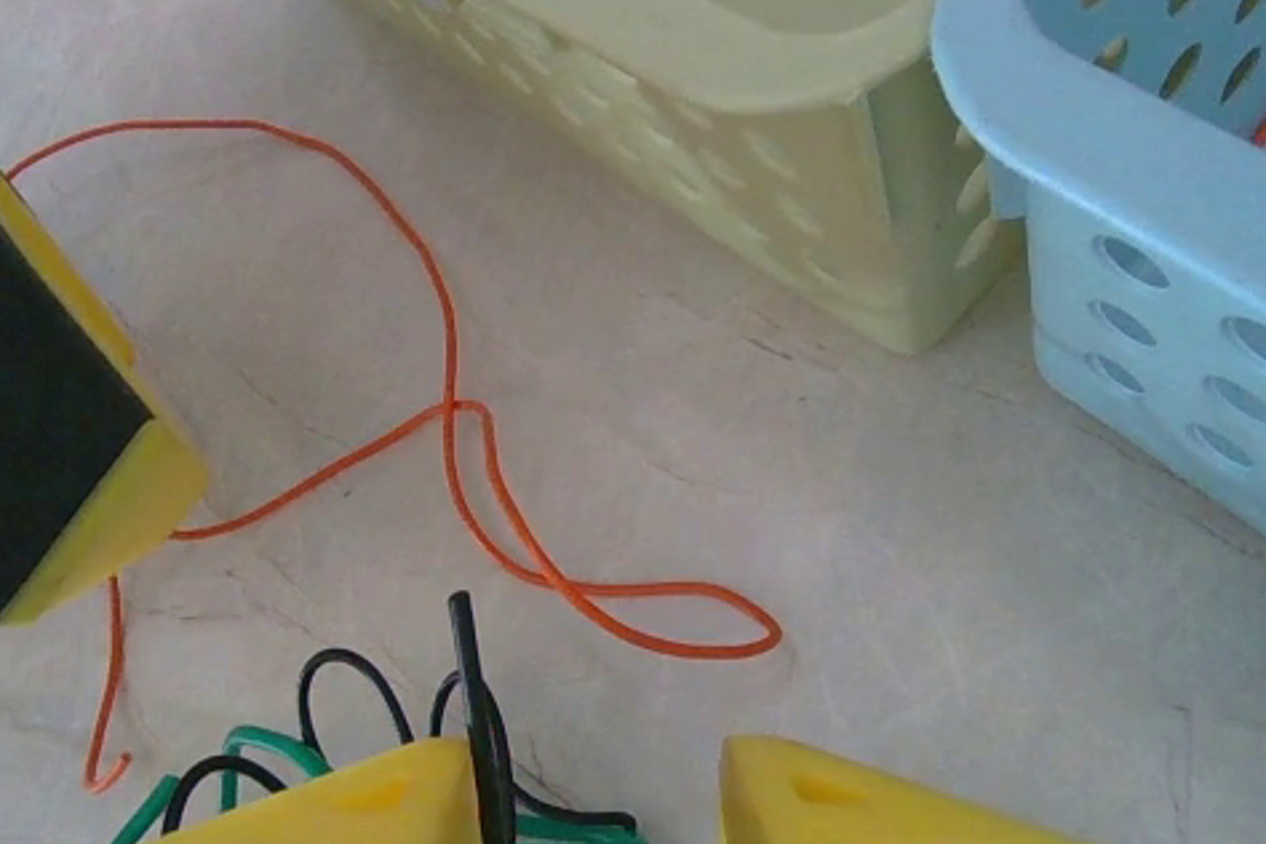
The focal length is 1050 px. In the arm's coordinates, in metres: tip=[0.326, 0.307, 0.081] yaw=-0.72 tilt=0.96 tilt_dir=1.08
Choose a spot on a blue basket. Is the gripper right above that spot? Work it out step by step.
Blue basket: pixel (1243, 300)
Spot straight below the gripper: (744, 841)
Gap right in the image ≈ 0.056 m
Gap up in the image ≈ 0.029 m
Image right, in the arm's axes = (cos(yaw), sin(yaw)) = (cos(-0.72), sin(-0.72)) = (0.752, -0.659)
Image up, in the arm's axes = (-sin(yaw), cos(yaw)) = (0.659, 0.752)
Move = gap right × image right + gap up × image up = 0.056 × (0.752, -0.659) + 0.029 × (0.659, 0.752) = (0.061, -0.015) m
Goal = tip + move = (0.326, 0.307) + (0.061, -0.015) = (0.387, 0.292) m
Distance to move = √(0.061² + (-0.015)²) = 0.063 m
Lined up (within 0.02 m)? 0.063 ≥ 0.02, so no
